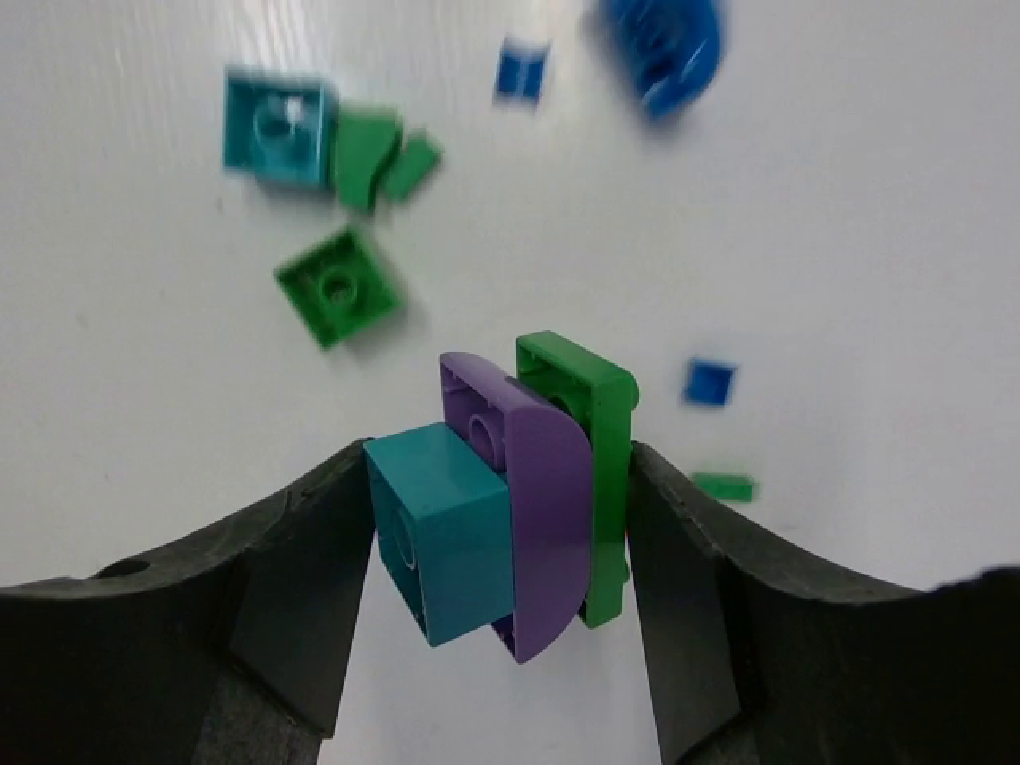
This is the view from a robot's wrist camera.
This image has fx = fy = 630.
Would it be accurate to say the green brick at pixel (338, 287) is farther from the camera than the purple half-round? -> Yes.
To make 'the green brick at pixel (338, 287) is ___ the camera than the purple half-round' false, which would you put in the blank, closer to or farther from? -> Closer to.
If the purple half-round stays put and the green brick at pixel (338, 287) is nudged sideways toward it, is the green brick at pixel (338, 287) nudged right or left? -> Right.
In the camera's image, would moving the purple half-round straight to the right head it toward the green brick at pixel (338, 287)? -> No.
